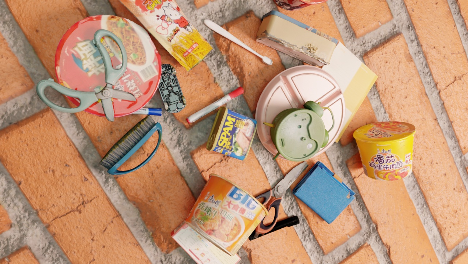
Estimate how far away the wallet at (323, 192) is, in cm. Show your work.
Opposite edges: (304, 175), (343, 210)
Physical size across the line of sight ≈ 12.8 cm
Size in the image = sqrt((343 - 304)^2 + (210 - 175)^2) = 52 px
Focal length ≈ 340 px
Distance from the camera = focal length * physical size / size in the image = 340 * 12.8 / 52 = 83.7 cm
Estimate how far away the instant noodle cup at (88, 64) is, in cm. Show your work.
Opposite edges: (54, 65), (161, 65)
Physical size across the line of sight ≈ 21.1 cm
Size in the image = 161 - 54 = 107 px
Distance from the camera = focal length * physical size / size in the image = 340 * 21.1 / 107 = 67.0 cm
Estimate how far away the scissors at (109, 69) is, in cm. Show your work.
Opposite edges: (47, 105), (121, 40)
Physical size across the line of sight ≈ 18.0 cm
Size in the image = sqrt((121 - 47)^2 + (105 - 40)^2) = 98 px
Distance from the camera = focal length * physical size / size in the image = 340 * 18.0 / 98 = 62.4 cm
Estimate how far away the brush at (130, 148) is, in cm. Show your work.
Opposite edges: (108, 173), (160, 124)
Physical size across the line of sight ≈ 14.6 cm
Size in the image = sqrt((160 - 108)^2 + (173 - 124)^2) = 71 px
Distance from the camera = focal length * physical size / size in the image = 340 * 14.6 / 71 = 69.9 cm
